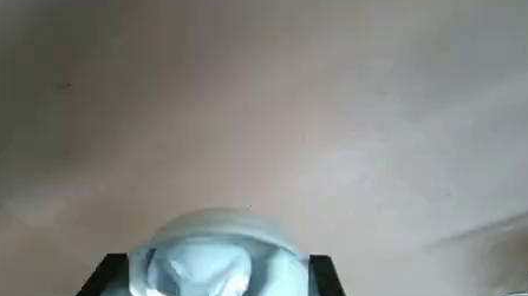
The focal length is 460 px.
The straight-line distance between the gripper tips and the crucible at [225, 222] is 18 millimetres.
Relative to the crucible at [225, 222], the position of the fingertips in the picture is lower.
